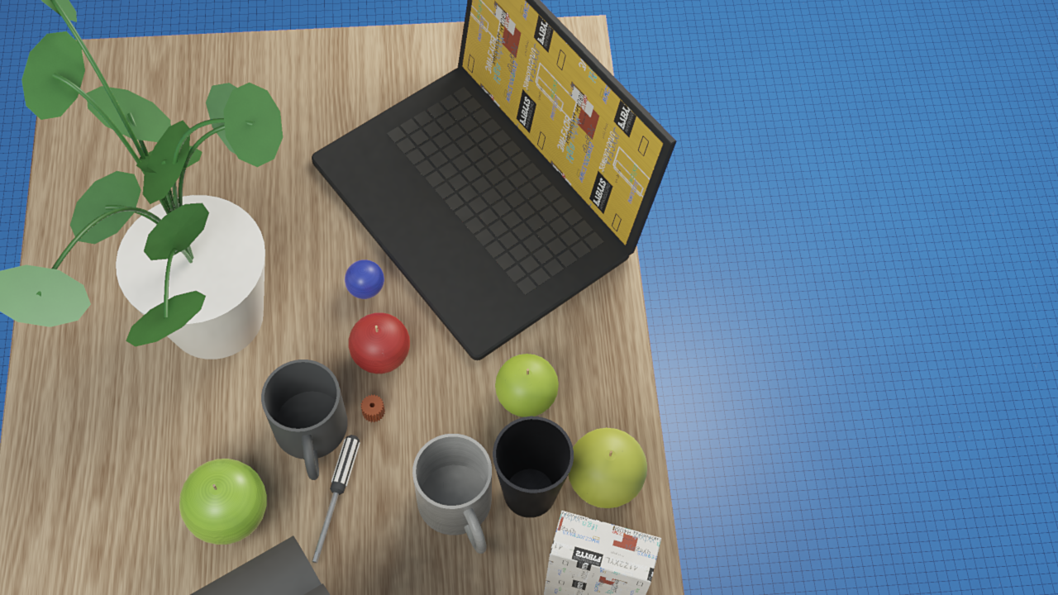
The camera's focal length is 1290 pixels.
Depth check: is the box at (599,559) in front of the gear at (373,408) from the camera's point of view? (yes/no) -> yes
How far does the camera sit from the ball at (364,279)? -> The camera is 1.38 m from the ball at (364,279).
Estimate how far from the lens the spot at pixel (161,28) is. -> Looks like 2.45 m.
